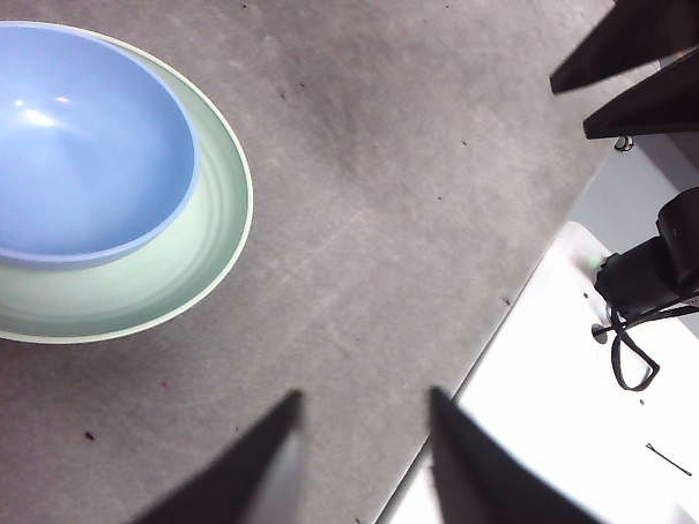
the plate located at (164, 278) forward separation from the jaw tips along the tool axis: 17.6 cm.
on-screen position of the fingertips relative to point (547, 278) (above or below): Below.
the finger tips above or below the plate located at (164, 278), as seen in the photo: Below.
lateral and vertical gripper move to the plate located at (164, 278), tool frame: 11.7 cm to the left and 3.5 cm down.
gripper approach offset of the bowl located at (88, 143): 21.4 cm.
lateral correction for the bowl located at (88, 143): Left.
